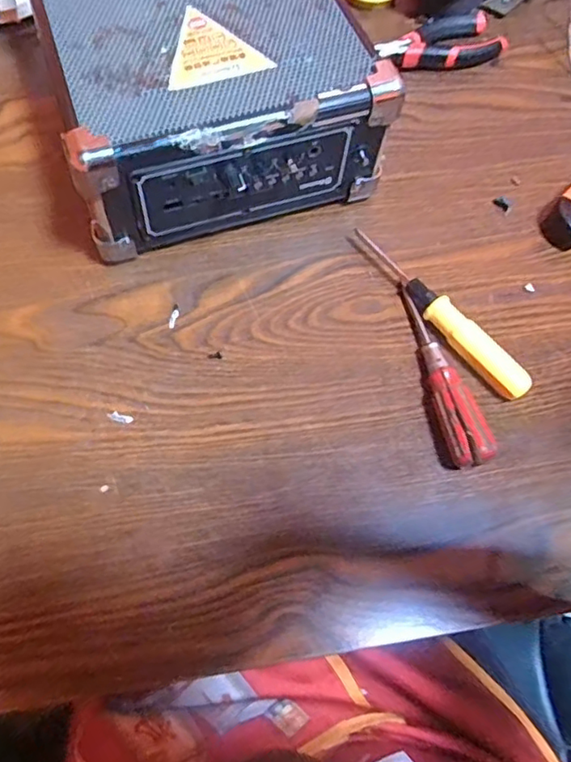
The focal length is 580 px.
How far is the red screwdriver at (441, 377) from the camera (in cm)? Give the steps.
Edges: (401, 283), (474, 466)
Actual size parallel to the image plane: about 13.0 cm
Size in the image = sqrt((474 - 401)^2 + (466 - 283)^2) = 197 px
Depth = focal length * actual size / size in the image = 580 * 13.0 / 197 = 38.3 cm
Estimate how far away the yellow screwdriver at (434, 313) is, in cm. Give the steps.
Edges: (355, 232), (526, 395)
Actual size parallel to the image plane: about 16.3 cm
Size in the image = sqrt((526 - 355)^2 + (395 - 232)^2) = 236 px
Depth = focal length * actual size / size in the image = 580 * 16.3 / 236 = 40.1 cm
